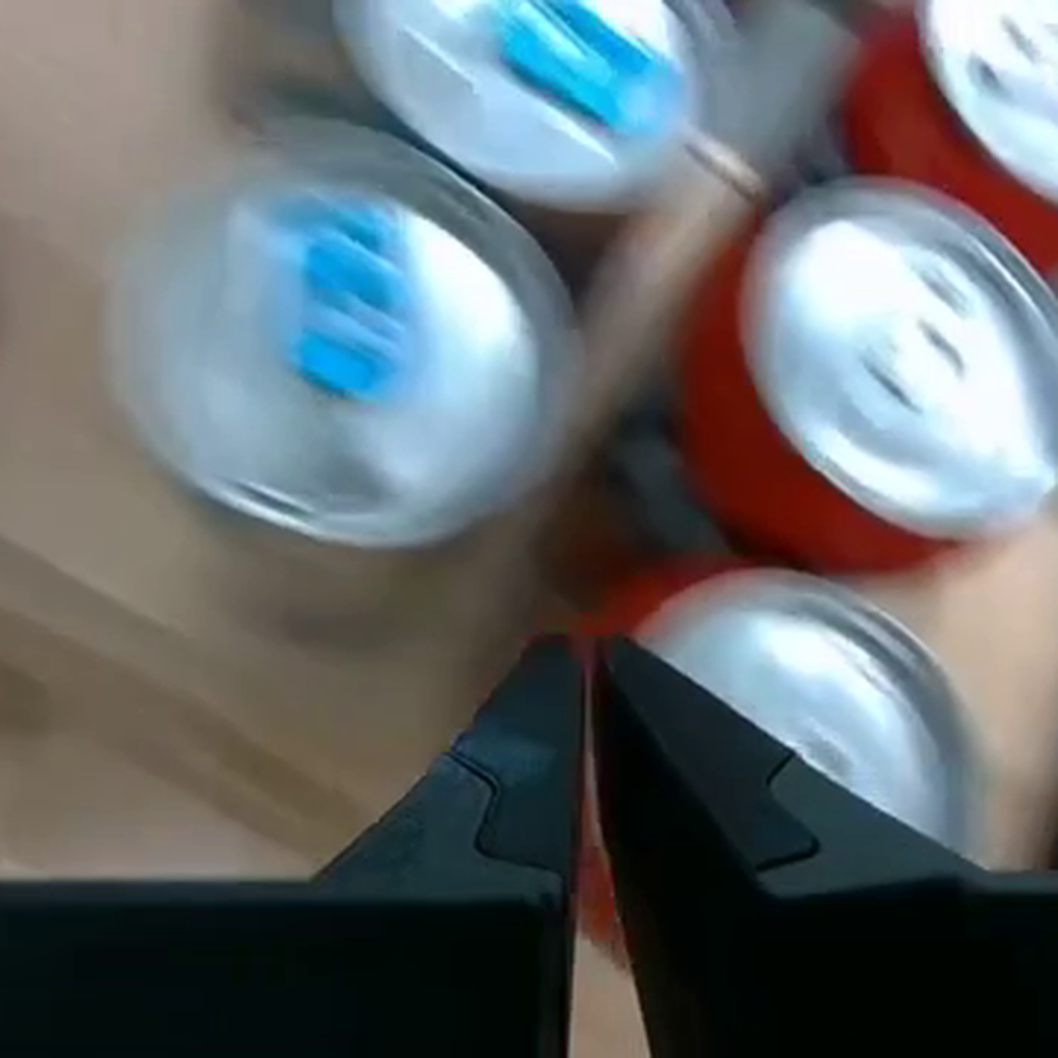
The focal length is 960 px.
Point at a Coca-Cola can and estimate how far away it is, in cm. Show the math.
Pixel: (883, 409)
Edge pixels: (801, 197), (939, 553)
Span in the image = sqrt((939 - 801)**2 + (553 - 197)**2) = 382 px
True span ~ 5.8 cm
Distance from the camera = focal length * true span / span in the image = 960 * 5.8 / 382 = 14.6 cm
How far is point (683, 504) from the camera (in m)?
0.164
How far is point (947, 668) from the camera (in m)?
0.317
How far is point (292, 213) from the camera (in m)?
0.119
